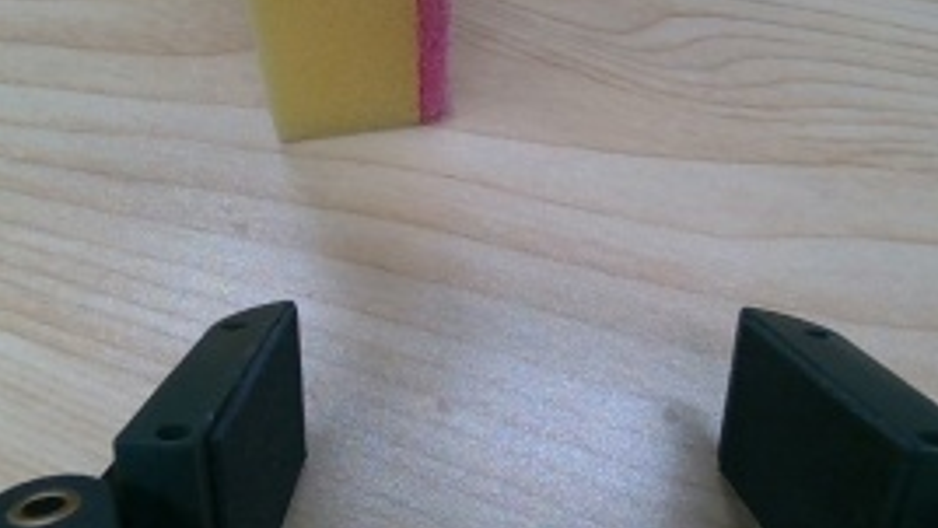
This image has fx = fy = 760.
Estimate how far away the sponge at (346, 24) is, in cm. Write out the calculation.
Actual span ≈ 2.9 cm
Opposite edges: (258, 29), (450, 20)
Span in pixels = √((450 - 258)² + (29 - 20)²) = 192 px
Depth = focal length × actual span / span in pixels = 760 × 2.9 / 192 = 11.5 cm
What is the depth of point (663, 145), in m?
0.137
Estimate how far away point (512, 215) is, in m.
0.129
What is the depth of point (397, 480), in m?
0.107
